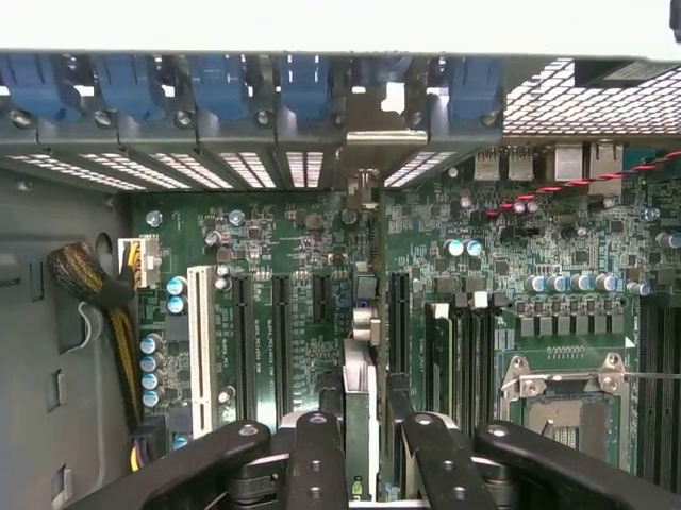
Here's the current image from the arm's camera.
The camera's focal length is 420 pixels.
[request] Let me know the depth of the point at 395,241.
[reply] The range from the camera to the point at 395,241 is 22.3 cm.
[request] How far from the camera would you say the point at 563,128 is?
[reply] From the viewpoint of this photo, the point at 563,128 is 17.8 cm away.
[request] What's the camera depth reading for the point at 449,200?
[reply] Relative to the camera, the point at 449,200 sits at a depth of 22.4 cm.
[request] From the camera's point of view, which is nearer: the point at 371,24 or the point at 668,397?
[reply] In the depth comparison of the point at 371,24 and the point at 668,397, the closer one is the point at 371,24.
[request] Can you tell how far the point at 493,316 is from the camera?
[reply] Relative to the camera, the point at 493,316 sits at a depth of 21.7 cm.
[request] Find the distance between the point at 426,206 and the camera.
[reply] The scene depth at the point at 426,206 is 22.3 cm.
